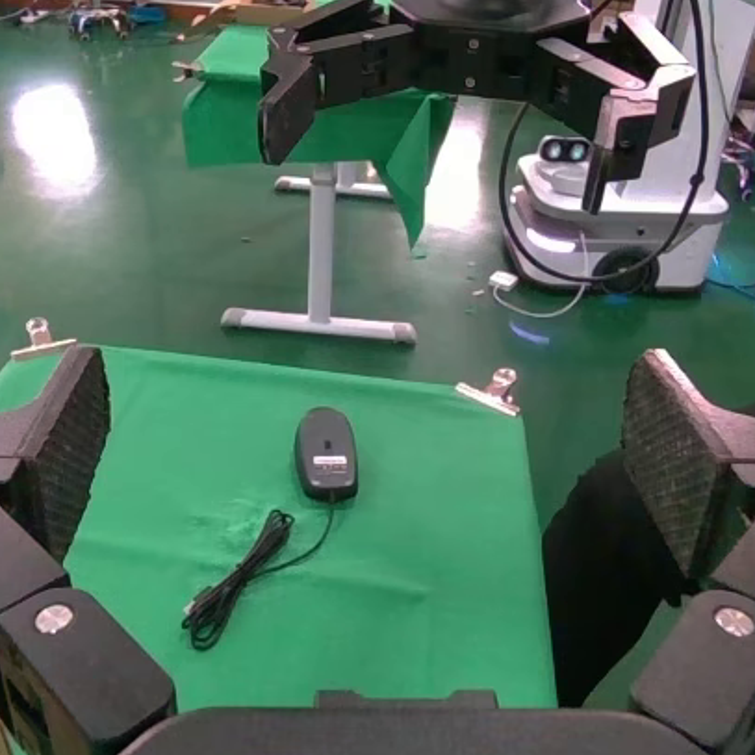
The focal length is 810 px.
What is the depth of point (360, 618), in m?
0.703
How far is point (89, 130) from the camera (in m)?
3.619
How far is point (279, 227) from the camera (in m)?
2.900
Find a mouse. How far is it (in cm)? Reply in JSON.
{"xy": [327, 451], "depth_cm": 85.1}
